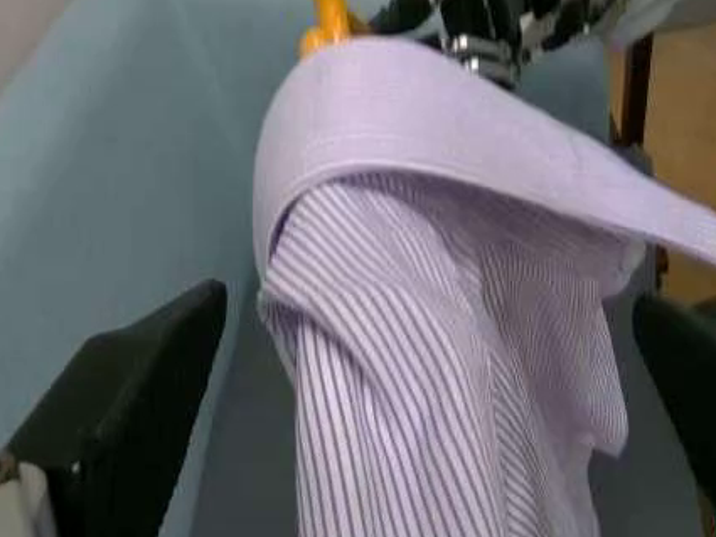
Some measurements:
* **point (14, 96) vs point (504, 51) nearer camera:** point (504, 51)
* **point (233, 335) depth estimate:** 87 centimetres
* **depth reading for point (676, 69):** 142 centimetres
